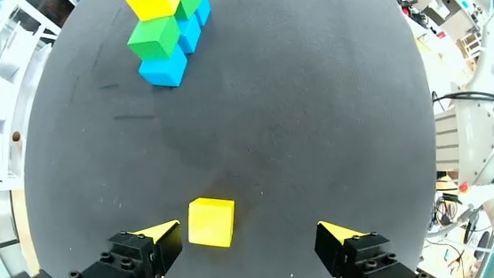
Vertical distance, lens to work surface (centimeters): 15.1
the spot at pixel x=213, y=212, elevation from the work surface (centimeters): 3.5
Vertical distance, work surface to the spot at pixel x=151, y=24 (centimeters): 5.8
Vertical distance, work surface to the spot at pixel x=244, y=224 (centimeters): 0.0
